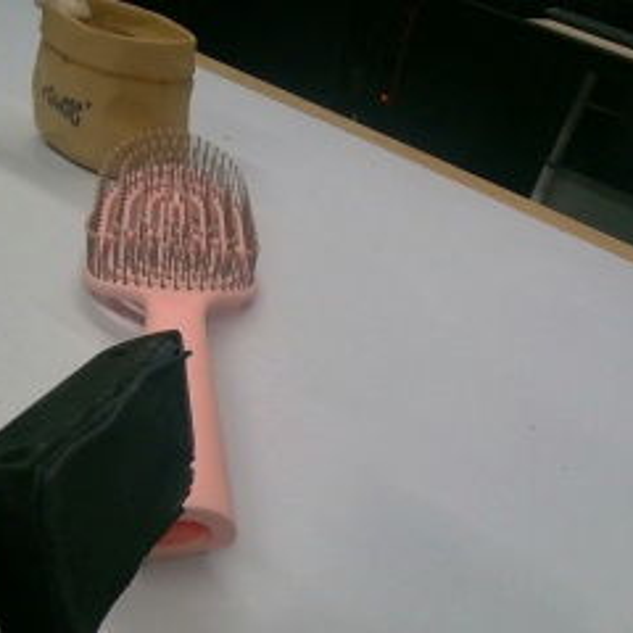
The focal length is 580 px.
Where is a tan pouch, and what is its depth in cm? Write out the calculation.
Location: (117, 59)
Edges: (33, 77), (187, 95)
Span in the image = sqrt((187 - 33)**2 + (95 - 77)**2) = 155 px
Real span ~ 8.1 cm
Depth = focal length * real span / span in the image = 580 * 8.1 / 155 = 30.3 cm
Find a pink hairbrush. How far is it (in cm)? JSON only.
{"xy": [170, 222], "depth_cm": 25.8}
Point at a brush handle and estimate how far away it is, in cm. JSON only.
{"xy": [201, 534], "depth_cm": 14.8}
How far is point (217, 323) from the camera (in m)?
0.242
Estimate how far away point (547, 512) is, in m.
0.206
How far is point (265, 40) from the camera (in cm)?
175.6
